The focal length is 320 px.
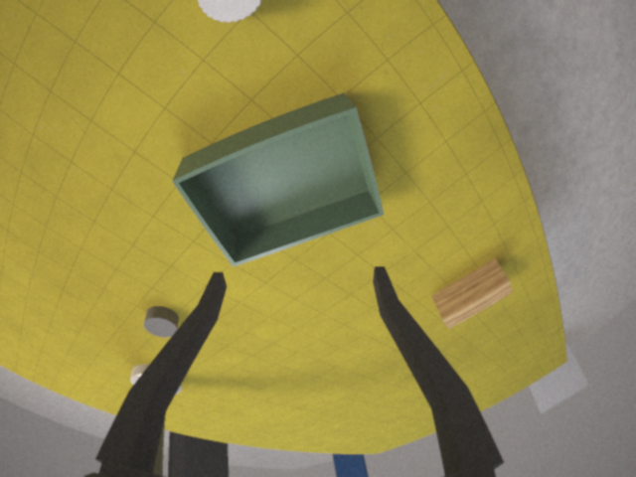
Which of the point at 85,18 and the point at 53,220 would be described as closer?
the point at 85,18

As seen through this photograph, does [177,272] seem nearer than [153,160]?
No

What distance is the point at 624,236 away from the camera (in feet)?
5.229

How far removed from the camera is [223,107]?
0.214 meters

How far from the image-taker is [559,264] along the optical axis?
1616 mm

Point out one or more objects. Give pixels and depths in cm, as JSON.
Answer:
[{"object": "cap", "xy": [161, 321], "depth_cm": 33.8}, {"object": "block", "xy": [472, 293], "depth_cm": 37.2}, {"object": "tray", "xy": [282, 181], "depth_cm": 26.0}]

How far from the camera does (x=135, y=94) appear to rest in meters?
0.193

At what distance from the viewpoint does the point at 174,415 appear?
0.606 metres

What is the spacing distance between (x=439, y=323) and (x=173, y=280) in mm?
384

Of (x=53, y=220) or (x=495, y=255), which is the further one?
(x=495, y=255)

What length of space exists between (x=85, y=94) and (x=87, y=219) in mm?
123

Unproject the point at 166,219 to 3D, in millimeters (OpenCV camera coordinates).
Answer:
(-137, -18, 269)

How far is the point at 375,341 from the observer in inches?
18.34

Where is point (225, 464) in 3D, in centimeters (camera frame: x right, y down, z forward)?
(-53.8, 131.0, 149.0)

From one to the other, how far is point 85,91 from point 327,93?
0.185 meters

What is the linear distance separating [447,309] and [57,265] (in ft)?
1.567

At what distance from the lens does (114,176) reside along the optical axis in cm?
23.1

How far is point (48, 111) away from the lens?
0.179 meters
